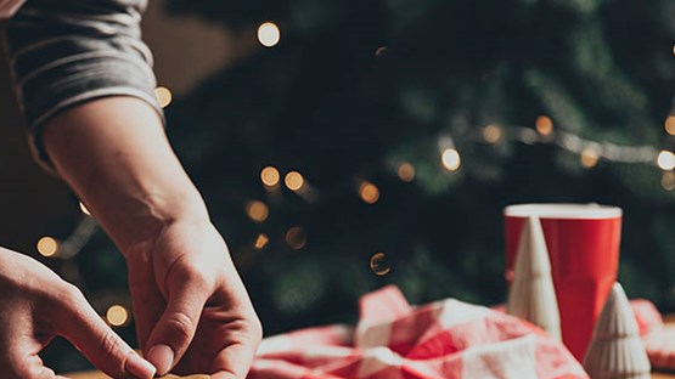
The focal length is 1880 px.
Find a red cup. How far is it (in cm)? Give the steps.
Pixel: (573, 260)
Endpoints: (557, 203), (586, 350)
Apparent span = sqrt((586 - 557)^2 + (350 - 203)^2) = 150 px
True span ≈ 12.5 cm
Depth = focal length * true span / apparent span = 1880 * 12.5 / 150 = 156.7 cm
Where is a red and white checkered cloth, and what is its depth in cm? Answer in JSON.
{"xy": [436, 363], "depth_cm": 150.4}
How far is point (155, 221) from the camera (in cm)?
147.0
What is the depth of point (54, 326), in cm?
127.5
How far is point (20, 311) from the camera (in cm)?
126.3
